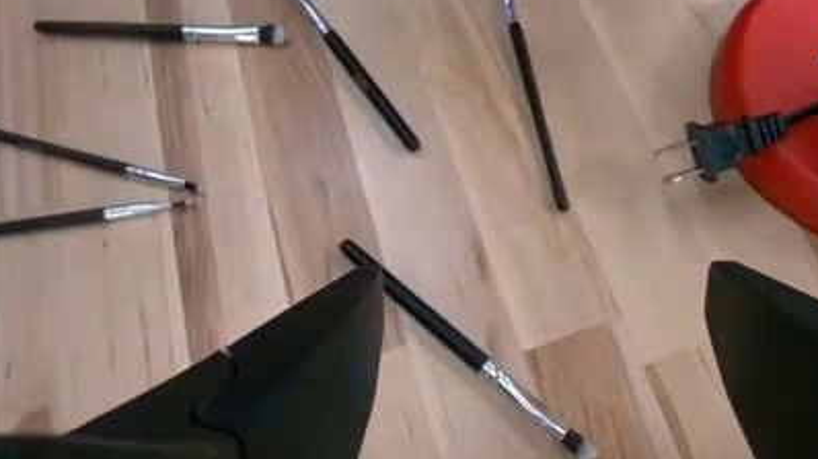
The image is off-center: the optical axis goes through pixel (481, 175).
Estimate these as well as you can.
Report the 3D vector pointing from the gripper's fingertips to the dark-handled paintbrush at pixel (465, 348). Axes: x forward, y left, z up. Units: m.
(0.161, 0.022, -0.052)
